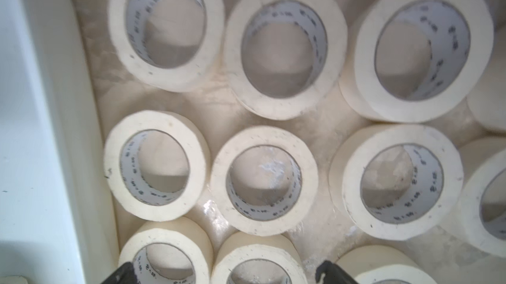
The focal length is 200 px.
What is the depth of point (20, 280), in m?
0.294
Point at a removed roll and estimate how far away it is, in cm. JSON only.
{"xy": [396, 221], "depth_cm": 22.1}
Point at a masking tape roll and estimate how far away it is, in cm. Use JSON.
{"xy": [153, 205], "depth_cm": 23.1}
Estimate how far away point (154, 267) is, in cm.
29.0
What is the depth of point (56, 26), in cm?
18.2
